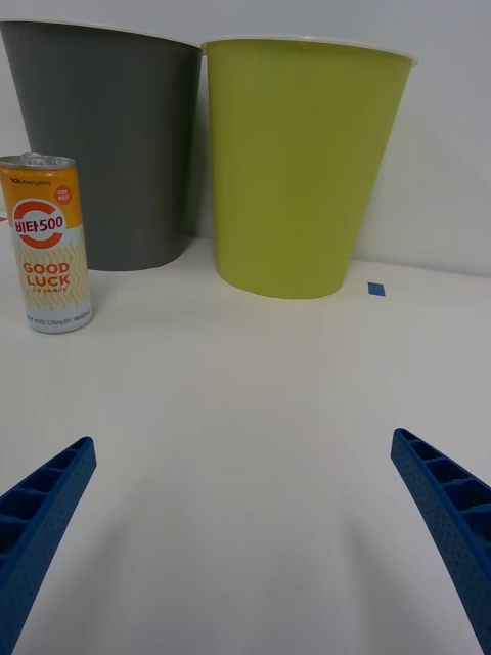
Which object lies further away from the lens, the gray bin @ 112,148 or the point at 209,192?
point at 209,192
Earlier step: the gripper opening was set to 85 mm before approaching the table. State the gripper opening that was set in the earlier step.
The gripper opening was set to 85 mm.
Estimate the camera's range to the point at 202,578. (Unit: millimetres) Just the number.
175
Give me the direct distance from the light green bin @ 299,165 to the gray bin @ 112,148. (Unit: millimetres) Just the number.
182
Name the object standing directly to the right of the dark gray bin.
The yellow-green bin.
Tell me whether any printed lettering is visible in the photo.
Yes, printed lettering is visible.
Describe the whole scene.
A dark gray bin and a yellow-green bin stand side by side on a white surface against a pale wall. An orange and white drink can stands in front of the gray bin, and a small blue square lies to the right of the green one. Blue gripper fingers show at the lower left and right edges.
